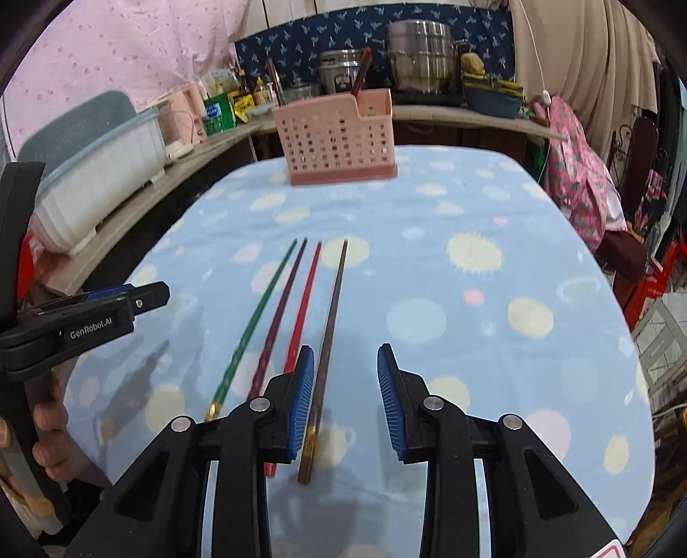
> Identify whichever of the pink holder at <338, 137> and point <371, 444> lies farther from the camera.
The pink holder at <338, 137>, by depth.
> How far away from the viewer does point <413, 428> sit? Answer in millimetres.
Roughly 69 mm from the viewpoint.
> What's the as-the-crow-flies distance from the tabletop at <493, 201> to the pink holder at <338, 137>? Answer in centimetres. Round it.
Approximately 25 cm.
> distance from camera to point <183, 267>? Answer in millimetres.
Approximately 324 mm.
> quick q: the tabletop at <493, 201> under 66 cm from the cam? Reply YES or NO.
YES
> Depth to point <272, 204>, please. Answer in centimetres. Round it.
Depth: 40 cm.
